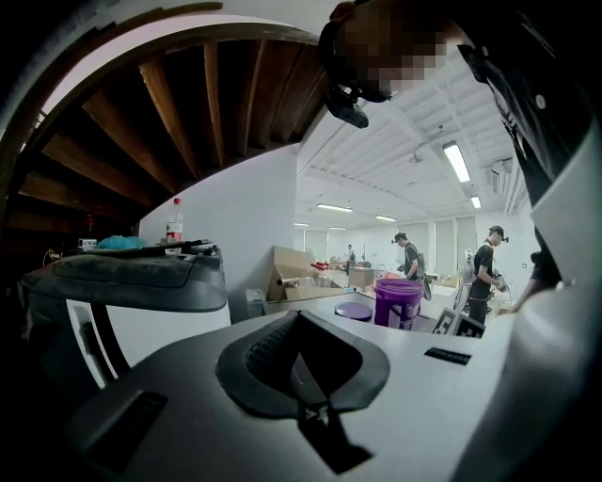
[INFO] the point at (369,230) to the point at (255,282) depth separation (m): 3.88
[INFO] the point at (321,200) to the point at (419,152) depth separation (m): 2.76
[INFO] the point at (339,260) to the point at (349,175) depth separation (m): 3.39
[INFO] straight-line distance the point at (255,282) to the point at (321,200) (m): 3.26
